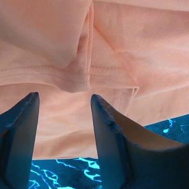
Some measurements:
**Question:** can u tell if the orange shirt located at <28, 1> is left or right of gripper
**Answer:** left

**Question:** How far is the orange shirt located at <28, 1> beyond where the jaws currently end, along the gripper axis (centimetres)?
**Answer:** 3.4

